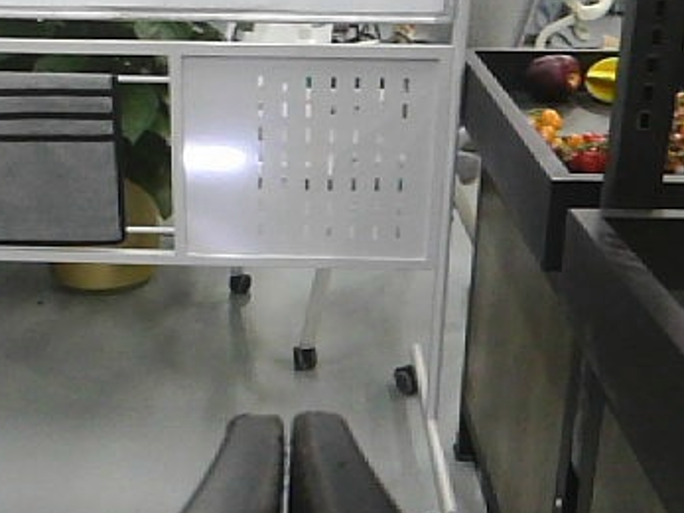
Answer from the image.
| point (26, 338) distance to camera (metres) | 2.24 |
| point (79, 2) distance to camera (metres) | 1.56 |
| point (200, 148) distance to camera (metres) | 1.64 |
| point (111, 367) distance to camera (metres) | 2.11 |
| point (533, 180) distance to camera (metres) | 1.11 |
